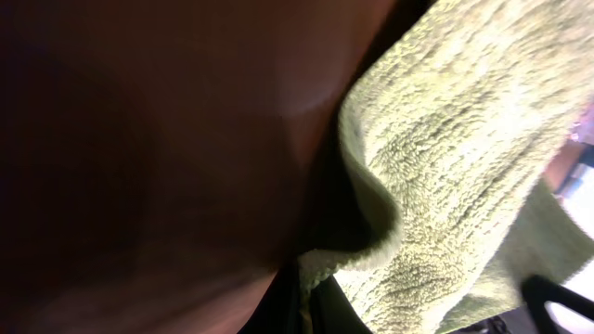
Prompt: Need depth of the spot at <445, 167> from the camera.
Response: 4.7 inches.

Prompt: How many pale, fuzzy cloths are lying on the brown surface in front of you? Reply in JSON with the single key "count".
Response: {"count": 1}

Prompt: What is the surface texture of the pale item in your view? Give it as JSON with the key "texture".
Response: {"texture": "fuzzy"}

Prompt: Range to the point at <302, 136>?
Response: 3.2 inches.

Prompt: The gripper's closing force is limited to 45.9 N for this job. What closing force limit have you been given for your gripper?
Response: My gripper's closing force is limited to 45.9 N.

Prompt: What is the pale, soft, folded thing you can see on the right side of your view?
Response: It is a cloth, like a towel.

